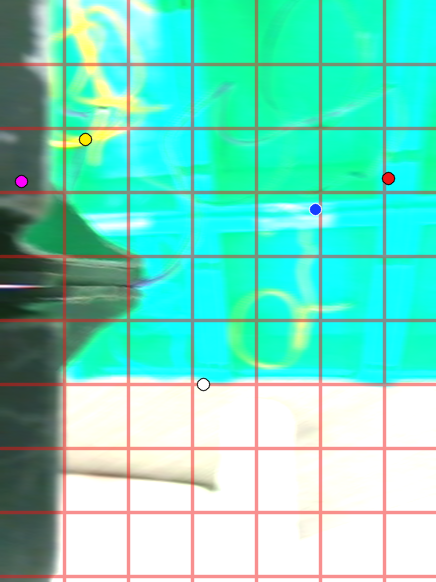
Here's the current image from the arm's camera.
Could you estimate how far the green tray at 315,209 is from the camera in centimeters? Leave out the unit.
29.6

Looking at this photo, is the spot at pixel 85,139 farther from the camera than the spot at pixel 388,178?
Yes

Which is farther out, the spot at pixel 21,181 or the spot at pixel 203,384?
spot at pixel 203,384

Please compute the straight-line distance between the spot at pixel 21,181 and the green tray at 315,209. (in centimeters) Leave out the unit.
27.6

